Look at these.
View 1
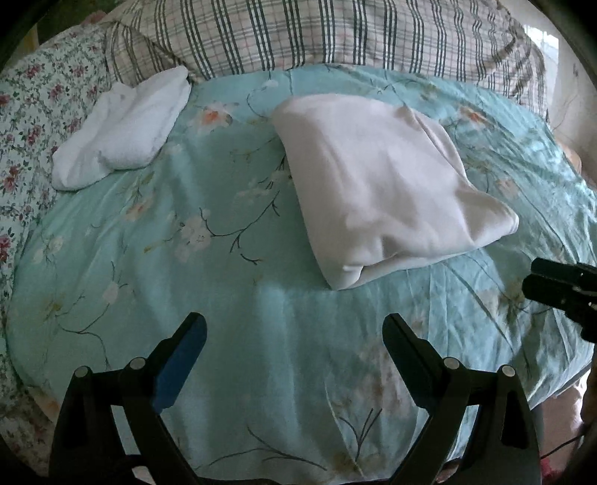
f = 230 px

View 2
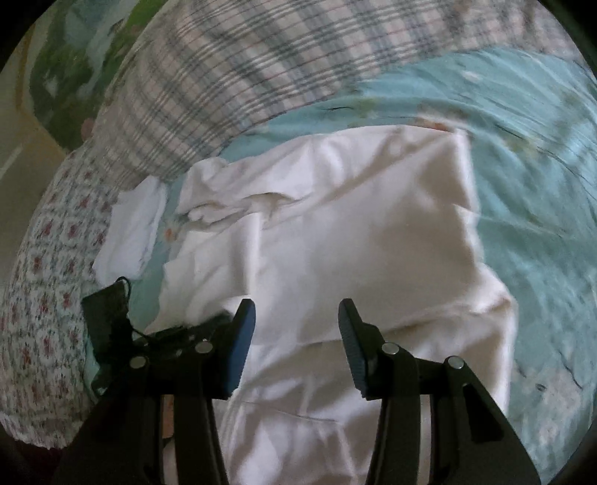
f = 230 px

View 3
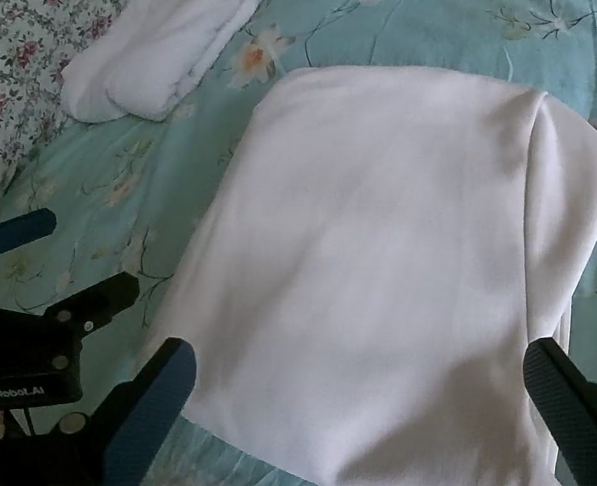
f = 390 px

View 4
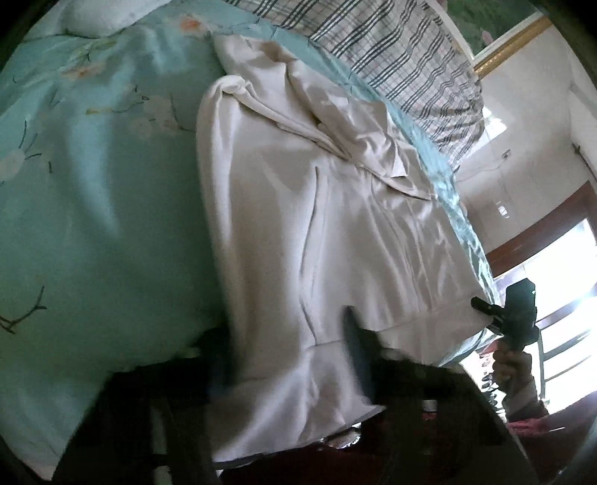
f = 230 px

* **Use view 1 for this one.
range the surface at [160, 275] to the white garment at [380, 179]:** 23 centimetres
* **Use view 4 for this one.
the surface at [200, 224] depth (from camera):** 12 centimetres
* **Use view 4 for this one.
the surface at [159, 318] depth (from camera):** 9 centimetres
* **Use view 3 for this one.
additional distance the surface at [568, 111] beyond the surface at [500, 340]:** 3 centimetres
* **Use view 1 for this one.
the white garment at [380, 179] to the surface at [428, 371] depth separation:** 12 centimetres
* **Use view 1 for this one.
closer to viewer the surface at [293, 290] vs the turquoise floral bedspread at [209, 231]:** the surface at [293, 290]
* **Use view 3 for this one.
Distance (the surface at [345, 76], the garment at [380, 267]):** 15 centimetres
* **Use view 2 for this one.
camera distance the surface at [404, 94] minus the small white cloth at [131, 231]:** -27 centimetres
